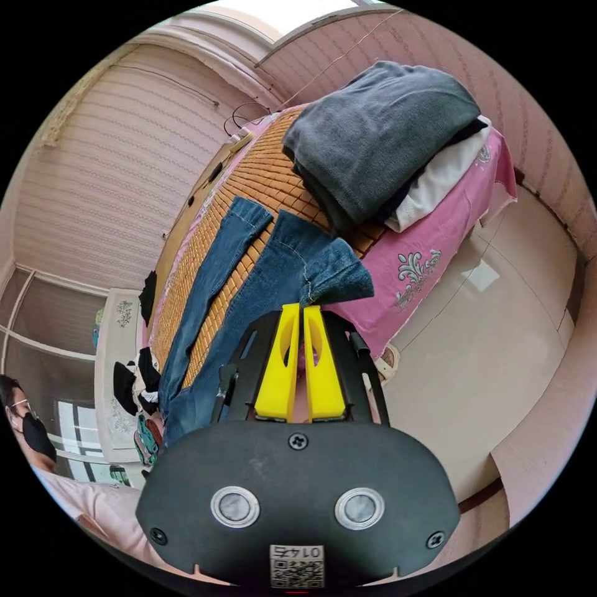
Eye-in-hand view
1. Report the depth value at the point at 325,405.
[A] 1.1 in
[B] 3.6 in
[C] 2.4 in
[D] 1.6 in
[C] 2.4 in
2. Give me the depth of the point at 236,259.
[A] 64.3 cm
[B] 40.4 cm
[B] 40.4 cm
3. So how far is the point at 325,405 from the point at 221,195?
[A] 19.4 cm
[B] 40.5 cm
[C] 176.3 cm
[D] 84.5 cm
[D] 84.5 cm
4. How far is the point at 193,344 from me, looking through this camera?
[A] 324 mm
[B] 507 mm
[B] 507 mm
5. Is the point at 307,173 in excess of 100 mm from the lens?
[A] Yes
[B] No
[A] Yes
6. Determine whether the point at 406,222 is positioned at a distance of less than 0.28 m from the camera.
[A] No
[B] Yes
[B] Yes
